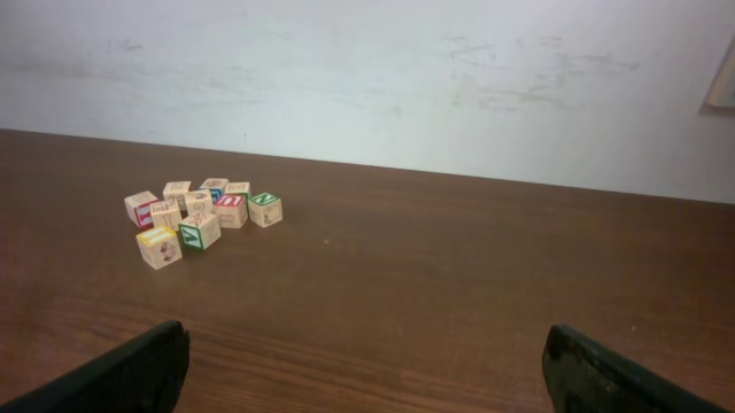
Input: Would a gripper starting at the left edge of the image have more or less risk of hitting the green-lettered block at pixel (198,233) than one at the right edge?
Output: more
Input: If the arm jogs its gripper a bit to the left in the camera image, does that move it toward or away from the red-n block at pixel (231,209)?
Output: toward
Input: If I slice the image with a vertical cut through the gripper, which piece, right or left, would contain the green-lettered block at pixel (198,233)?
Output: left
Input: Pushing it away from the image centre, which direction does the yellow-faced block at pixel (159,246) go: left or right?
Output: left
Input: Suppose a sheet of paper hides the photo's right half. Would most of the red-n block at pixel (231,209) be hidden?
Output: no
